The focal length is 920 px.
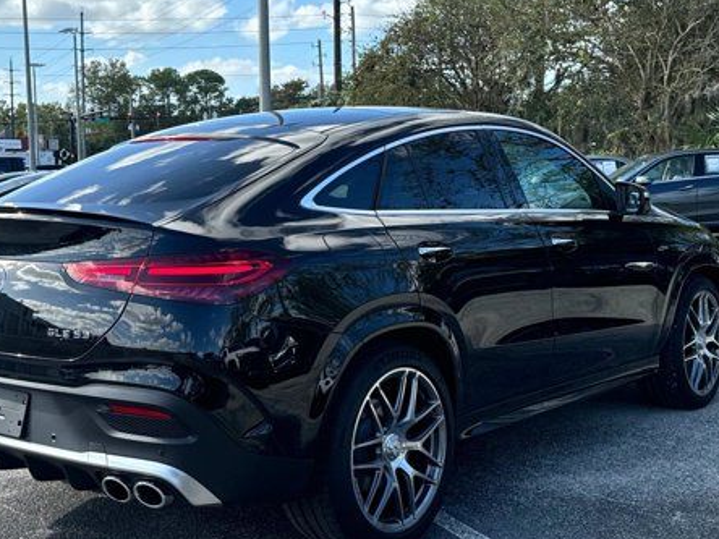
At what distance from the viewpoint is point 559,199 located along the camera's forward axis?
4.61m

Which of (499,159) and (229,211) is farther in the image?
(499,159)

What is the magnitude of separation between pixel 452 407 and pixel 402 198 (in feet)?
2.91

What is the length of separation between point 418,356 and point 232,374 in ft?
2.91

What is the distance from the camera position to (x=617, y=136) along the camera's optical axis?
24151 mm

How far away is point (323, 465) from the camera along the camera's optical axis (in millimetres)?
3311

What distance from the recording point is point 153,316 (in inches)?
119

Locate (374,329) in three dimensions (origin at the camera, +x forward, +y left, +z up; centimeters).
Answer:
(340, -6, -22)

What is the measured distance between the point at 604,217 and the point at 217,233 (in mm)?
2432

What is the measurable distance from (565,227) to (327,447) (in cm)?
183

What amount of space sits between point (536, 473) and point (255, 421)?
1.89 m

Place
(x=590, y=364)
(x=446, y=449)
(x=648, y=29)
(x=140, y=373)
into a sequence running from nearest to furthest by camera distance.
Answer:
(x=140, y=373) → (x=446, y=449) → (x=590, y=364) → (x=648, y=29)

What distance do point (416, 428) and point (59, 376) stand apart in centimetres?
140

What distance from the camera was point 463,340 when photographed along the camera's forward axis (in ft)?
12.6

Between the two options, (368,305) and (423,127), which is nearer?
(368,305)

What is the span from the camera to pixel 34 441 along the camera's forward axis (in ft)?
10.4

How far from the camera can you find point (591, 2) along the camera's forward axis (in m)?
21.5

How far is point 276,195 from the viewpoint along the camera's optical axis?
334cm

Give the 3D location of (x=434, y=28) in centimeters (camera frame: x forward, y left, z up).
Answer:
(3116, -256, 820)

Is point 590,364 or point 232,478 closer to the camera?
point 232,478

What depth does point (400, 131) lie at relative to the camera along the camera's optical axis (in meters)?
3.92

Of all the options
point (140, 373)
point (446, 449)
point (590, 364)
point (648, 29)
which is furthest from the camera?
point (648, 29)

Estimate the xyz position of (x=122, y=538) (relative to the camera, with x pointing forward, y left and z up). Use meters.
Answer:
(3.73, 0.95, -1.08)
